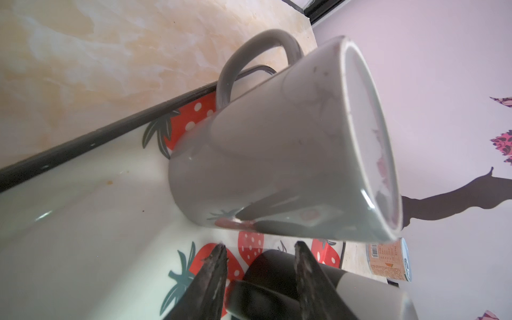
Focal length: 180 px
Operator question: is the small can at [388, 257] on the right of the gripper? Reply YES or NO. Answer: YES
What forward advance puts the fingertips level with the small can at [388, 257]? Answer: 16.6 cm along the approach axis.
